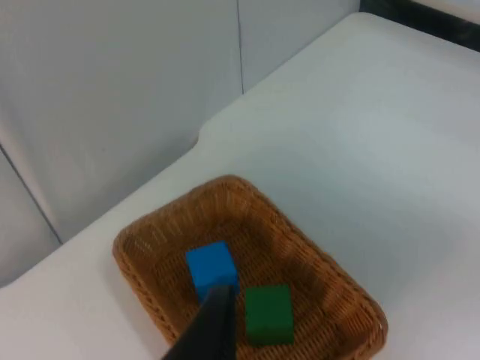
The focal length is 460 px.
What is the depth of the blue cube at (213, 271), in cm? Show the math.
True size ≈ 5.0 cm
Opposite edges: (192, 278), (234, 265)
Size in the image = sqrt((234 - 192)^2 + (278 - 265)^2) = 44 px
Depth = focal length * true size / size in the image = 460 * 5.0 / 44 = 52.3 cm
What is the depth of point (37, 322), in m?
0.564
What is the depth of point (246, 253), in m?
0.602
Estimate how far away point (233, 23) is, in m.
0.722
